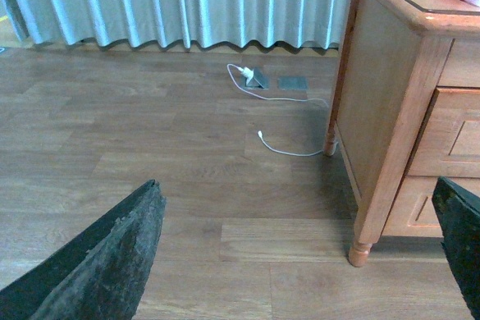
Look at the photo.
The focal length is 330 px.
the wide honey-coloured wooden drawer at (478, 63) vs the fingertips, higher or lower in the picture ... higher
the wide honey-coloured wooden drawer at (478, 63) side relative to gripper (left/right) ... right
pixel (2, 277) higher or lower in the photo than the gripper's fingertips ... lower
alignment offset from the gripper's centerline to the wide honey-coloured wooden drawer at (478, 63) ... 26 cm to the right / 7 cm down
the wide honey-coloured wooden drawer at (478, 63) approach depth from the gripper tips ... 31 cm
